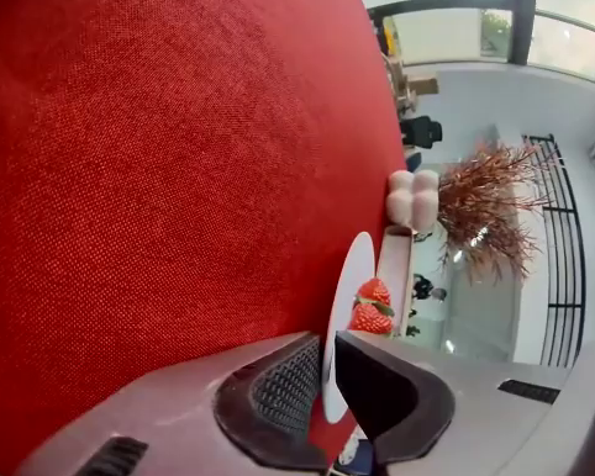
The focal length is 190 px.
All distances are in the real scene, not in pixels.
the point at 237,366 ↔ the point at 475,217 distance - 12 inches
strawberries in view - yes
